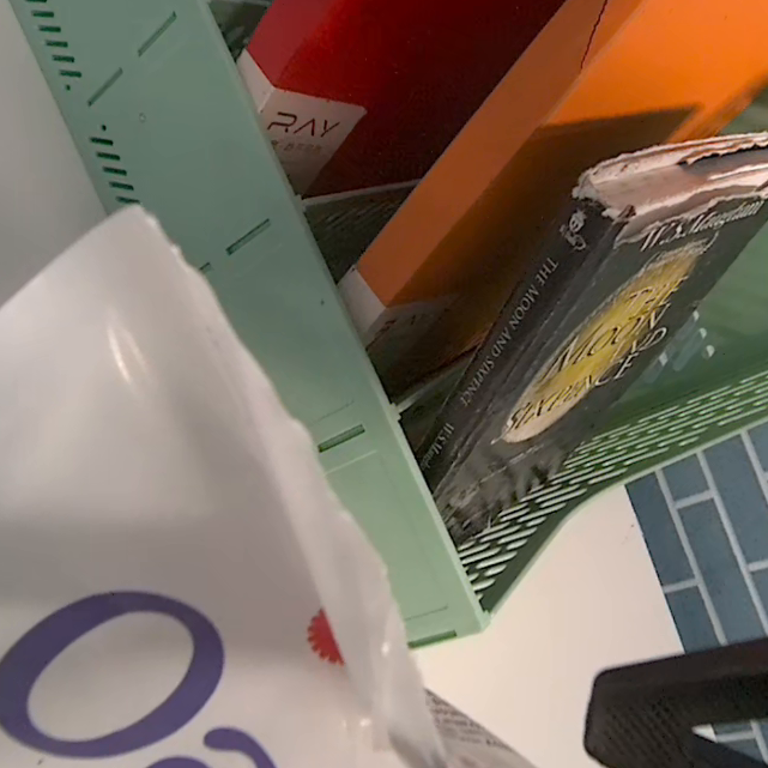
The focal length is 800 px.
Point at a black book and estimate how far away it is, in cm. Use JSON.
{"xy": [669, 206], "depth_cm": 24.7}
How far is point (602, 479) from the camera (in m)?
0.399
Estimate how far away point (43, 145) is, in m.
0.323
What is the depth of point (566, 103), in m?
0.254
